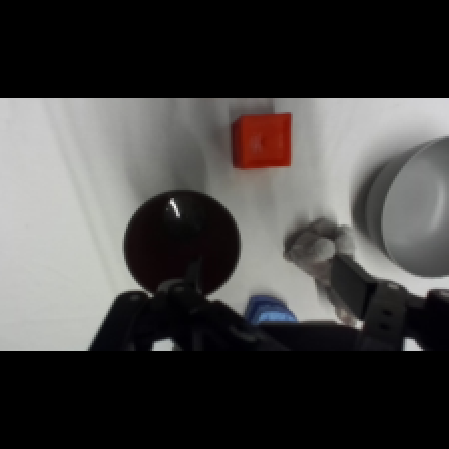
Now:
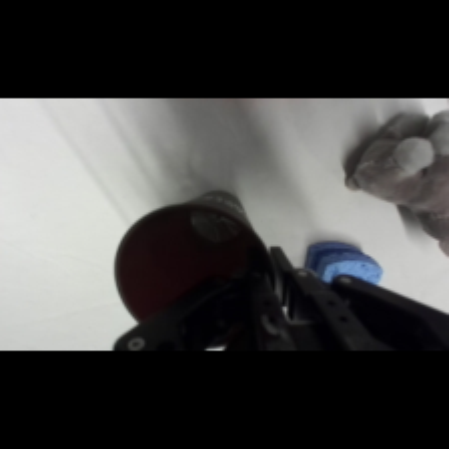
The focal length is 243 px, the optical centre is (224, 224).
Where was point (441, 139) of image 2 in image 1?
[340, 243]
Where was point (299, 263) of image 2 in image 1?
[241, 308]
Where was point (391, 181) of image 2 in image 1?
[310, 261]
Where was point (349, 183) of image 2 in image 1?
[286, 255]
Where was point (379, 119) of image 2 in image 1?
[310, 217]
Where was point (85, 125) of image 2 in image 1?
[101, 167]
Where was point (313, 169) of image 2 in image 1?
[264, 240]
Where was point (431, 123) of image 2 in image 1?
[338, 230]
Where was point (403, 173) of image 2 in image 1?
[317, 258]
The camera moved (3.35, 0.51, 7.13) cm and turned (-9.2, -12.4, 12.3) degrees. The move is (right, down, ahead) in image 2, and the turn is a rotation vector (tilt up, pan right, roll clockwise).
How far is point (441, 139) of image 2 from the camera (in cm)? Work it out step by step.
In image 1: (340, 243)
Lens distortion: small
Without the rotation = (340, 243) rotated by (9.2, 12.4, -12.3) degrees = (412, 169)
Shift in y = 169 − 139 = 30 px
Pixels from centre = 169 − 224 = -55 px
Depth = (focal length × move down − pixels from centre × move ahead) / shift = (243 × 0.51 − (-55) × 7.13) / 30 = (123.93 − (-392.15)) / 30 = 516.08 / 30 = 17.2 cm
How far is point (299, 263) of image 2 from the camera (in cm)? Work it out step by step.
In image 1: (241, 308)
Lens distortion: small
Without the rotation = (241, 308) rotated by (9.2, 12.4, -12.3) degrees = (307, 258)
Shift in x = 307 − 299 = 8 px, too small to triangulate
Estimated depth ≈ 27.7 cm
